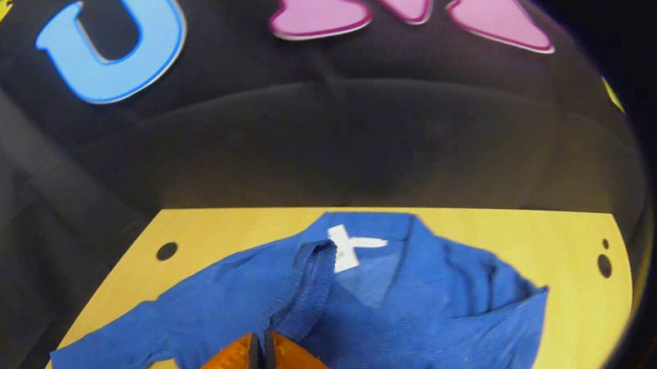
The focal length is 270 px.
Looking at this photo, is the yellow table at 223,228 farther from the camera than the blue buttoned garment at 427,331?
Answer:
Yes
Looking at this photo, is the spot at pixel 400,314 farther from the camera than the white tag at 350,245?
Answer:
No
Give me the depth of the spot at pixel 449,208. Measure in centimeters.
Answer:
42.6 cm
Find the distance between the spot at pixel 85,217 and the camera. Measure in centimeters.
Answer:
48.9 cm
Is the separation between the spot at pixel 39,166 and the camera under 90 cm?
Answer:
Yes
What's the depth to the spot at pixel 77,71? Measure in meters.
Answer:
0.248 m
